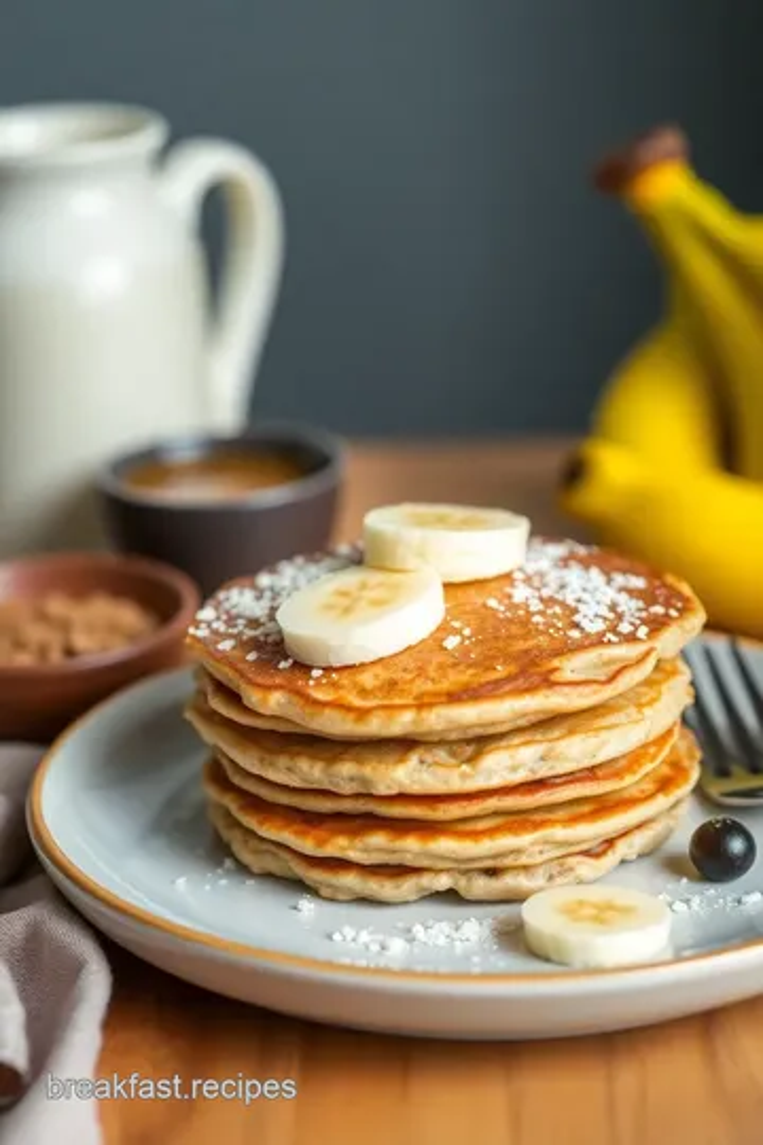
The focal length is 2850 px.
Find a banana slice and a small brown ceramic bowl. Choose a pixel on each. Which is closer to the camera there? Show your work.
Banana slice: pixel (361, 615), depth ≈ 59.9 cm
Small brown ceramic bowl: pixel (227, 516), depth ≈ 79.9 cm
Compare the depths: 59.9 < 79.9
Closer: banana slice
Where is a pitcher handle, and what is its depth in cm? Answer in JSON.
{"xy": [238, 261], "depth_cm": 91.1}
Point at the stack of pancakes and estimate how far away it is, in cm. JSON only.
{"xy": [454, 732], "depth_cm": 58.3}
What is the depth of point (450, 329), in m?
1.155
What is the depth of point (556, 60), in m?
1.093
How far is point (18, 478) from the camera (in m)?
0.846
